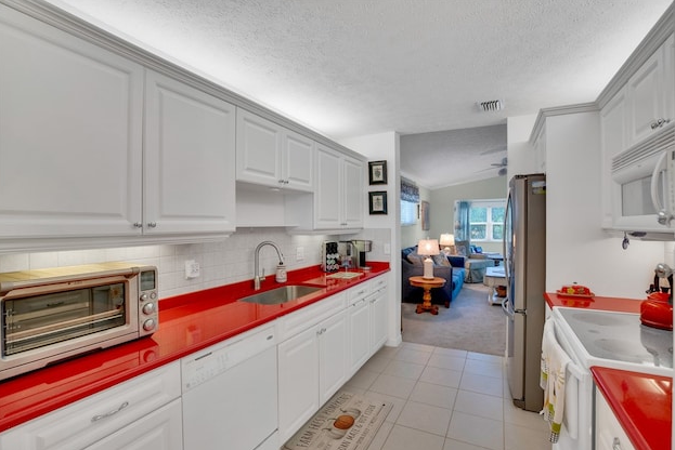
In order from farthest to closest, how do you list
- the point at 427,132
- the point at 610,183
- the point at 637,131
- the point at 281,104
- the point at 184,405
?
the point at 427,132 → the point at 281,104 → the point at 610,183 → the point at 637,131 → the point at 184,405

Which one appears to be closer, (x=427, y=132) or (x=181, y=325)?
(x=181, y=325)

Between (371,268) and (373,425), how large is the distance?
1.67 metres

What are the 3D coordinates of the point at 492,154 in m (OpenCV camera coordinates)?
(2.69, -1.23, 5.71)

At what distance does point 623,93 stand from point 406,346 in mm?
2934

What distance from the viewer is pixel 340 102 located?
2814 millimetres

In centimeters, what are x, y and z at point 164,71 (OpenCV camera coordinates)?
(-82, -73, 155)

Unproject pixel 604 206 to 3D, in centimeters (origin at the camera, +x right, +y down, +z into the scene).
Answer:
(175, -12, 217)

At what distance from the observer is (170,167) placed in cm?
158

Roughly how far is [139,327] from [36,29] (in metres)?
1.16

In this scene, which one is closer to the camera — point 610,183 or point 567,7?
point 567,7

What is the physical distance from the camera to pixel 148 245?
5.00ft

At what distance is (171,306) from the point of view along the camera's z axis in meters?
1.96

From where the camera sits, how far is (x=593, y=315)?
6.26ft

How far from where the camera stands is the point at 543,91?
8.49 ft

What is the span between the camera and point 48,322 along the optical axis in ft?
3.76

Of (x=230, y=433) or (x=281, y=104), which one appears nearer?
(x=230, y=433)

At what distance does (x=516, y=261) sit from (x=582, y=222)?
0.50 m

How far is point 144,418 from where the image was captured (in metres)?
1.22

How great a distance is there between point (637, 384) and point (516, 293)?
4.74 feet

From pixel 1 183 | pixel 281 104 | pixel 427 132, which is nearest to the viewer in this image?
pixel 1 183

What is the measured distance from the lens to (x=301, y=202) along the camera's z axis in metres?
2.86

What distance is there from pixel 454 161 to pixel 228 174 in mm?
5099
